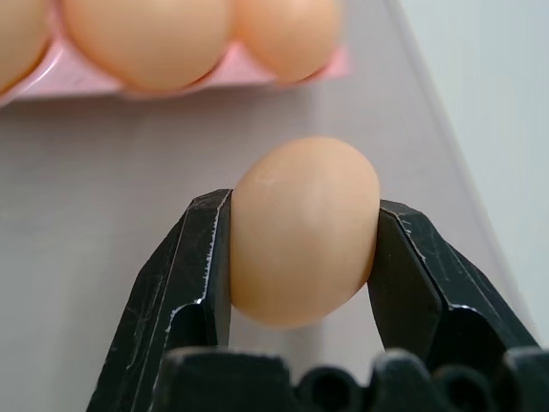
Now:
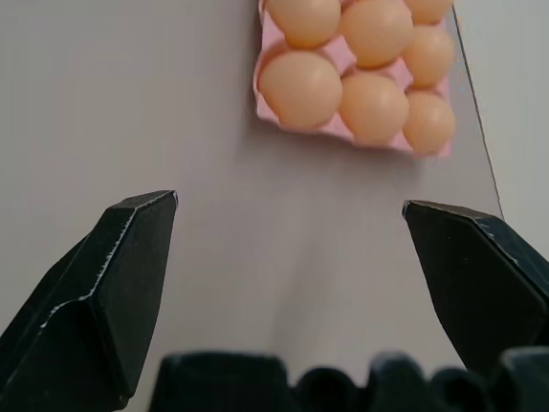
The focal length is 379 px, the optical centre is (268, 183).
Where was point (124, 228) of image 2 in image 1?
on the gripper
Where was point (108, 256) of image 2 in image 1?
on the gripper
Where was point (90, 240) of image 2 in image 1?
on the gripper
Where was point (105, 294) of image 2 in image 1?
on the gripper
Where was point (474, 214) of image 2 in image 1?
on the gripper
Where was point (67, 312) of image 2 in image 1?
on the gripper
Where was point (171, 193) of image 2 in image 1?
on the gripper
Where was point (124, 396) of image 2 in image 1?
on the gripper
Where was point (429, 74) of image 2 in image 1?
out of view
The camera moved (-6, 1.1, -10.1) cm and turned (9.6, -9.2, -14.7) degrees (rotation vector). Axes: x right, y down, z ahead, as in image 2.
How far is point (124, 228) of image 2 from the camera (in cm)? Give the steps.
In image 1: it moves with the camera, so can't triangulate
Depth by eye: about 6.9 cm
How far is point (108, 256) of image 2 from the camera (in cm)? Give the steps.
In image 1: it moves with the camera, so can't triangulate
Depth by eye: about 6.3 cm
